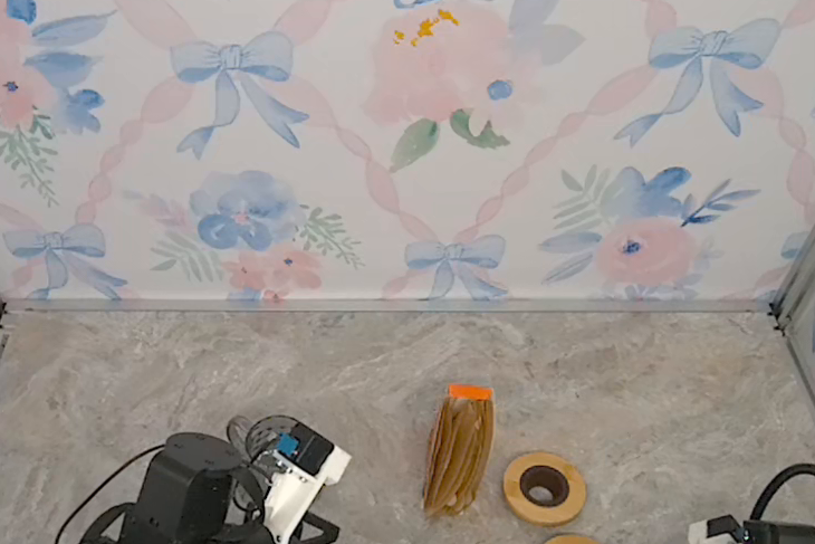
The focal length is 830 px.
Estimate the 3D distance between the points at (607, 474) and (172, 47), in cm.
74.9
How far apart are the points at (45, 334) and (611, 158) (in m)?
0.83
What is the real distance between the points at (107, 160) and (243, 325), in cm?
29.6
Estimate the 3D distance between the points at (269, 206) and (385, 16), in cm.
30.4
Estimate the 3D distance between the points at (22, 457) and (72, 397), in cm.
10.6
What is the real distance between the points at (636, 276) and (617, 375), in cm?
18.2
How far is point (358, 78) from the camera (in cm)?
101.7
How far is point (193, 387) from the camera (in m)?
1.15
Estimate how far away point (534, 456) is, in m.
1.07
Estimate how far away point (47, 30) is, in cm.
96.1
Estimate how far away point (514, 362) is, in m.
1.19
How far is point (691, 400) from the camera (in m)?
1.15
